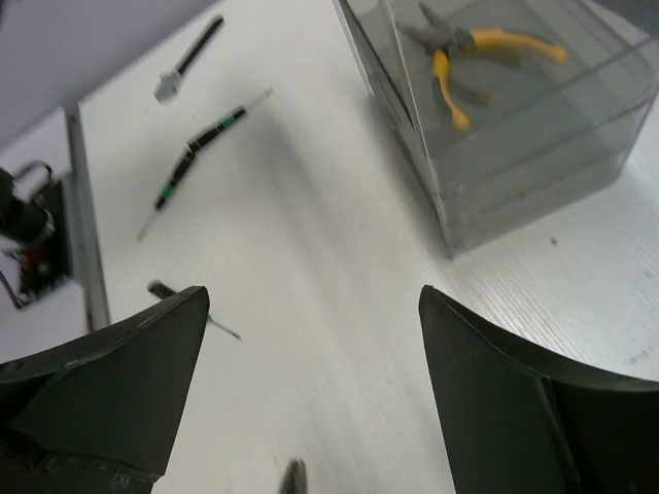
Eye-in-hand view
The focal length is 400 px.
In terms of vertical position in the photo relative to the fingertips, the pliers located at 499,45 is further up.
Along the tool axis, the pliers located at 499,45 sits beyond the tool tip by 244 mm.
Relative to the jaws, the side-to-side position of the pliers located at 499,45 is 138 mm right.
